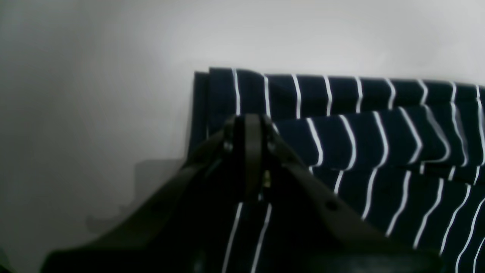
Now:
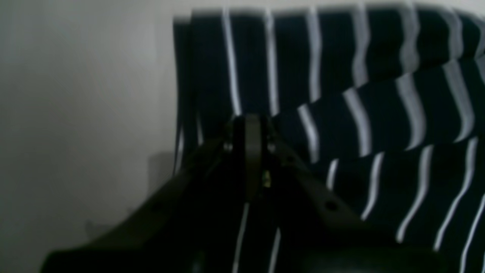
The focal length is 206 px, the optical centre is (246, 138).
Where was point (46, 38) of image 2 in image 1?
[86, 68]
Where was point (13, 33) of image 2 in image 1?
[58, 59]
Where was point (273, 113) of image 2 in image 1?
hidden
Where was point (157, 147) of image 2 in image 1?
[172, 162]
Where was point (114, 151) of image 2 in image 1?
[135, 163]
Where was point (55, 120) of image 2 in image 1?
[87, 133]
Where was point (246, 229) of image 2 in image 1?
[238, 232]
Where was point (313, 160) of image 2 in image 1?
hidden
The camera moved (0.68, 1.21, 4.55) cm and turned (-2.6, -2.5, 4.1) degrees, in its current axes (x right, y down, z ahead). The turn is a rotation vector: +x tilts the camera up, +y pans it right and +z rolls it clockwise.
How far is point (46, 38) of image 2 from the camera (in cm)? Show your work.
In image 1: (86, 68)
Lens distortion: too large to triangulate
Depth by eye: about 16.6 cm
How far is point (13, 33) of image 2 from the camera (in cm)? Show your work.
In image 1: (58, 59)
Lens distortion: too large to triangulate
Depth by eye: about 17.1 cm
